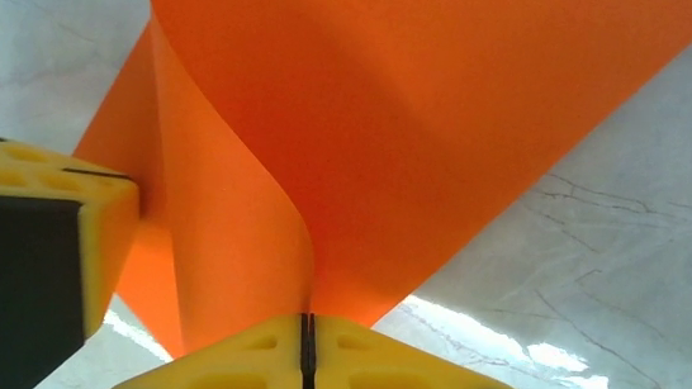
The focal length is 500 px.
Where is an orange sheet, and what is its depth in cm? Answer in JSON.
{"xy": [392, 31], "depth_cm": 10.5}
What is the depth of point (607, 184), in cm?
9.6
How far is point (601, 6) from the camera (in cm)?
9.1
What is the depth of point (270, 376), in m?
0.067
